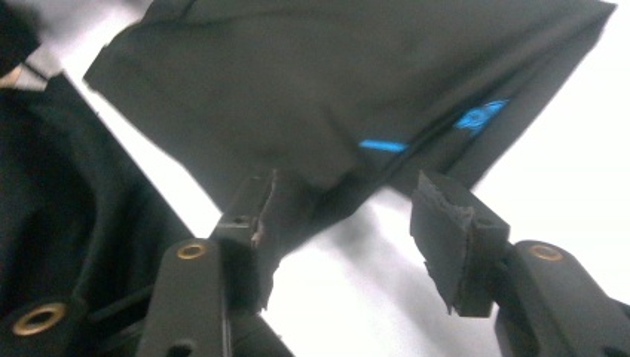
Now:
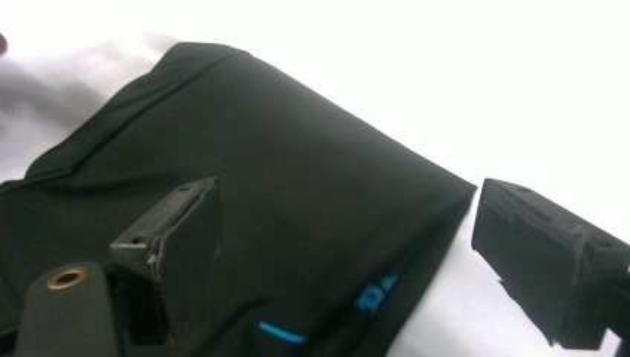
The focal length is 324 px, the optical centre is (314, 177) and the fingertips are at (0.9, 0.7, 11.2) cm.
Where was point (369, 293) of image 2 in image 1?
[470, 116]
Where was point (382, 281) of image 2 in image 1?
[486, 106]
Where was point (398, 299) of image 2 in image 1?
[508, 119]
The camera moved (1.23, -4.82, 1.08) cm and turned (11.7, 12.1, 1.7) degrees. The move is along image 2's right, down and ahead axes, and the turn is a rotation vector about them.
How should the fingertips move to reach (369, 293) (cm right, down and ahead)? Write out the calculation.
In image 1: (470, 116)
Lens distortion: small
Corrected for the turn = (470, 116) rotated by (-11.7, -12.1, -1.7) degrees = (390, 182)
Shift in y = 182 - 293 = -111 px
Pixels from centre = 182 - 177 = 5 px
Depth = (focal length * move down - pixels from centre * move ahead) / shift = (324 * (-4.82) - 5 * 1.08) / (-111) = (-1561.68 - 5.4) / (-111) = -1567.08 / (-111) = 14.1 cm
Right of the camera = (x - centre x) * depth / focal length = (369 - 314) * 14.1 / 324 = 2.4 cm
Down from the camera = (y - centre y) * depth / focal length = (293 - 177) * 14.1 / 324 = 5.0 cm
From the fingertips = (right, down, depth) - fingertips = (2.4, 5.0, 14.1) - (0.9, 0.7, 11.2) = (1.5, 4.3, 2.9) cm
Is that point where the fingertips would close? no
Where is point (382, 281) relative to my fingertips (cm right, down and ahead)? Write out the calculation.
In image 1: (486, 106)
Lens distortion: small
Corrected for the turn = (486, 106) rotated by (-11.7, -12.1, -1.7) degrees = (402, 173)
Shift in y = 173 - 281 = -108 px
Pixels from centre = 173 - 177 = -4 px
Depth = (focal length * move down - pixels from centre * move ahead) / shift = (324 * (-4.82) - (-4) * 1.08) / (-108) = (-1561.68 - (-4.32)) / (-108) = -1557.36 / (-108) = 14.4 cm
Right of the camera = (x - centre x) * depth / focal length = (382 - 314) * 14.4 / 324 = 3.0 cm
Down from the camera = (y - centre y) * depth / focal length = (281 - 177) * 14.4 / 324 = 4.6 cm
From the fingertips = (right, down, depth) - fingertips = (3.0, 4.6, 14.4) - (0.9, 0.7, 11.2) = (2.1, 3.9, 3.2) cm
Is that point where the fingertips would close? no
